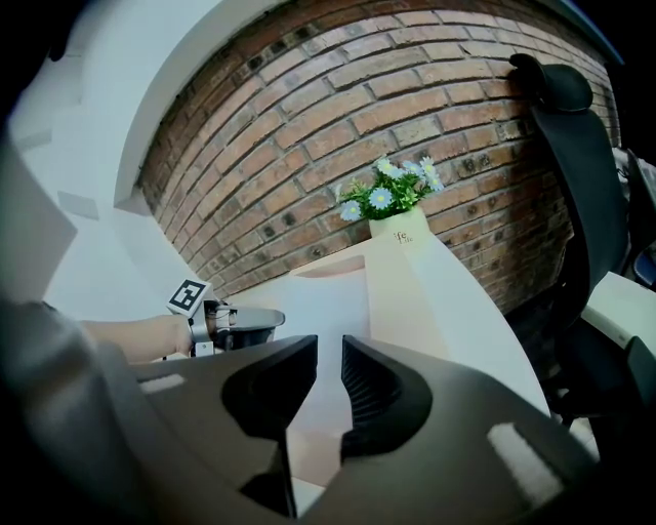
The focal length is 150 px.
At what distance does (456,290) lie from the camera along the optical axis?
0.173 m

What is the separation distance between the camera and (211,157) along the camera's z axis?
32.9cm

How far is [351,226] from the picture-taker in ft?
1.289

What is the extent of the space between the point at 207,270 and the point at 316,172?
0.595 meters

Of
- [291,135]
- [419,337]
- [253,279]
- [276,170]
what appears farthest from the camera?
[253,279]

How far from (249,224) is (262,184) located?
0.130 meters

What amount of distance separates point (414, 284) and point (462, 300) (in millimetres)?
81

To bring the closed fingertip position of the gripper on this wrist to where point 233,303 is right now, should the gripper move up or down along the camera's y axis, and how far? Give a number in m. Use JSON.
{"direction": "down", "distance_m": 0.118}

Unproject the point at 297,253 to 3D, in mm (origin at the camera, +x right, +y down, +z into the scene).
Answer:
(-99, -19, 460)

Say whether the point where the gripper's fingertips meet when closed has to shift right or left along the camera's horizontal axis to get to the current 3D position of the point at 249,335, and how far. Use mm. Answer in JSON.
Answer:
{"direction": "left", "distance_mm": 125}

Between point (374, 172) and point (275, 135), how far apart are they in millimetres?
249

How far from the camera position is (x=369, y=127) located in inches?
10.53

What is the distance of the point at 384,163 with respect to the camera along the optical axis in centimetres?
24.1

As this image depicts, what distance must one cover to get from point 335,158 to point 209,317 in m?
0.388

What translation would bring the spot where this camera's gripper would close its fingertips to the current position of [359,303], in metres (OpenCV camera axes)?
(0.054, 0.018, 0.142)

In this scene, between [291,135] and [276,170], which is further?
[276,170]

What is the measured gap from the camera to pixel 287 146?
0.308m

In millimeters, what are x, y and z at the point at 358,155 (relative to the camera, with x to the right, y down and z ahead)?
(61, -231, 303)

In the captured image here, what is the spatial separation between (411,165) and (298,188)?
0.260 m

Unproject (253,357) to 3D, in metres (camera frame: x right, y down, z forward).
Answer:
(-0.038, 0.048, 0.065)

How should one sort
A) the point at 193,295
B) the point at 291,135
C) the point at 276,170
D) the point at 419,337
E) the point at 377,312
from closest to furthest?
the point at 419,337, the point at 377,312, the point at 193,295, the point at 291,135, the point at 276,170

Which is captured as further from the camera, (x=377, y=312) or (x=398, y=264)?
(x=398, y=264)

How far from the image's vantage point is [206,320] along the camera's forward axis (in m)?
0.180

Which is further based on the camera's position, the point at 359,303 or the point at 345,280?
the point at 345,280

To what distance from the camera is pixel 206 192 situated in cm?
38.6

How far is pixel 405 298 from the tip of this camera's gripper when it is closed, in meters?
0.091

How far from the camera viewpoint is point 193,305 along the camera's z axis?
0.177 meters
